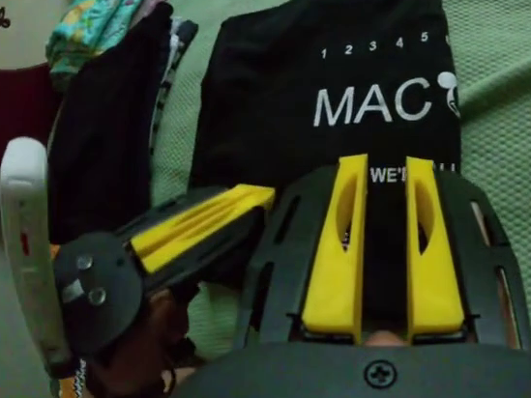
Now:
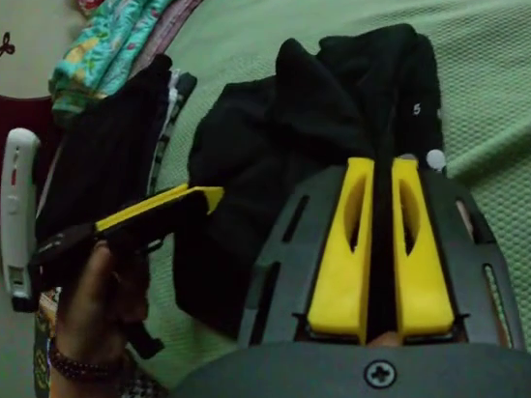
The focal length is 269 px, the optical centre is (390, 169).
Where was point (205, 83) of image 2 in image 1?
[207, 28]
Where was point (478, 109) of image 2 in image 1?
[482, 46]
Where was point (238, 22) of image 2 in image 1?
out of view
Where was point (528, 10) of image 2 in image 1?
out of view
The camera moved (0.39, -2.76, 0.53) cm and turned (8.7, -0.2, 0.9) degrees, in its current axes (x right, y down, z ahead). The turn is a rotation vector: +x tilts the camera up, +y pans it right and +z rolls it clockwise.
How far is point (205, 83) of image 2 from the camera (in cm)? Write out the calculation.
Match in image 1: (207, 28)
Lens distortion: too large to triangulate
Depth: about 38.8 cm
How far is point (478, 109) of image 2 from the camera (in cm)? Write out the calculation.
Match in image 1: (482, 46)
Lens distortion: too large to triangulate
Depth: about 26.8 cm
